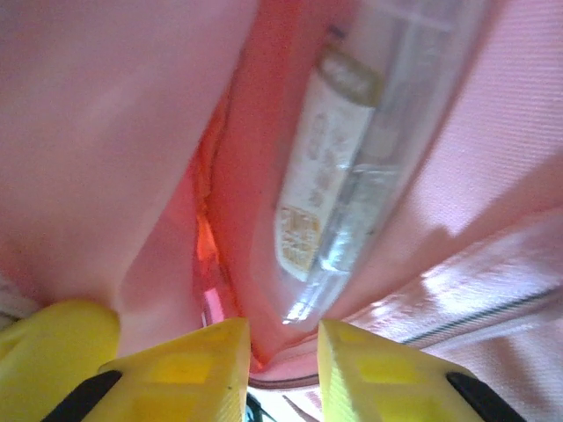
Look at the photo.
[request] Camera distance of the spot at pixel (x=403, y=359)?
[reply] Around 7.0 cm.
[request] Now determine: the spot at pixel (x=332, y=338) or the spot at pixel (x=460, y=401), which is farther from the camera?
[reply] The spot at pixel (x=332, y=338).
[request] How much farther than the spot at pixel (x=122, y=374) is the spot at pixel (x=231, y=327) from the camera?
[reply] Around 2.1 cm.
[request] Let me check the distance from the spot at pixel (x=211, y=354) to the spot at pixel (x=231, y=327).
[reply] Around 1.2 cm.
